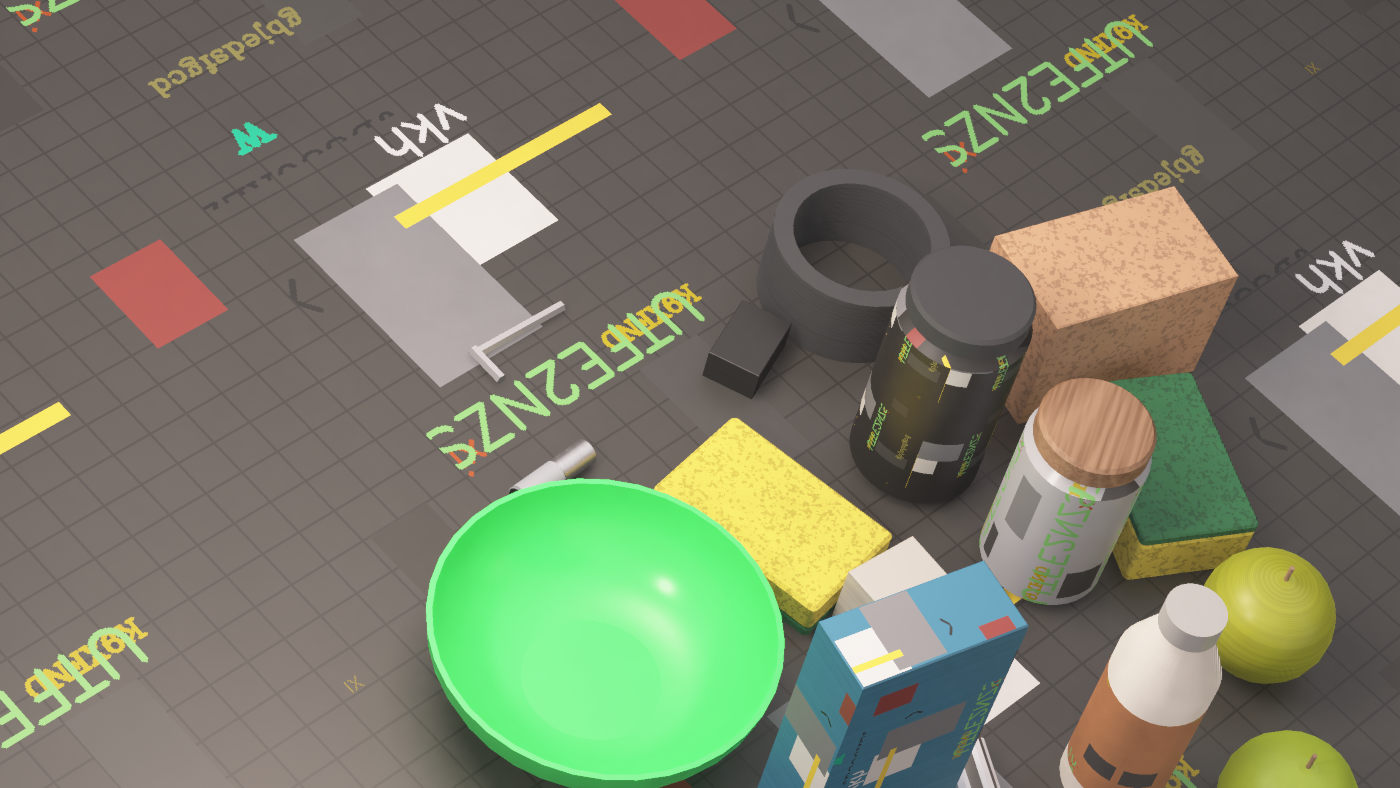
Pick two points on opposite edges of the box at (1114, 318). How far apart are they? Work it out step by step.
True size ≈ 9.5 cm
Opposite edges: (1085, 211), (1131, 377)
Size in pixels = √((1131 - 1085)² + (377 - 211)²) = 172 px
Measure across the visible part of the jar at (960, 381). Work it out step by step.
True size ≈ 6.9 cm
Opposite edges: (879, 349), (1006, 399)
Size in pixels = √((1006 - 879)² + (399 - 349)²) = 136 px
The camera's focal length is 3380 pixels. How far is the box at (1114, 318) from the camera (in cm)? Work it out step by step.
Depth = focal length × true size / size in pixels = 3380 × 9.5 / 172 = 186.7 cm
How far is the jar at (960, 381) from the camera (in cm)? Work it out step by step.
Depth = focal length × true size / size in pixels = 3380 × 6.9 / 136 = 171.5 cm
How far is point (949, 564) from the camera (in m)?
1.75
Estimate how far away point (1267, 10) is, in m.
2.05
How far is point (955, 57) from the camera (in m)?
1.98
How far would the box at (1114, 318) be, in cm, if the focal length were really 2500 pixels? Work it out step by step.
Depth = focal length × true size / size in pixels = 2500 × 9.5 / 172 = 138.1 cm
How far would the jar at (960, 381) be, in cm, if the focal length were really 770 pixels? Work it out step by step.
Depth = focal length × true size / size in pixels = 770 × 6.9 / 136 = 39.1 cm
